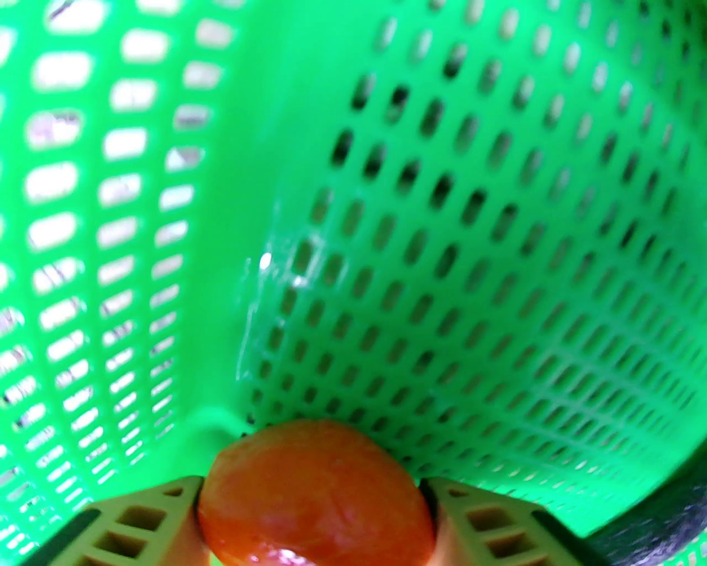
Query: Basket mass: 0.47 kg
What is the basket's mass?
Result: The basket's mass is 0.47 kg.
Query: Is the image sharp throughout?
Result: No, the image is soft and blurry in places.
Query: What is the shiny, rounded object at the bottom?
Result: It looks like a tomato.
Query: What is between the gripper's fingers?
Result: A shiny orange-red tomato is between the gripper's fingers.
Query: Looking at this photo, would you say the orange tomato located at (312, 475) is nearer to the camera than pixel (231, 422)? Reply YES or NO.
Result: YES
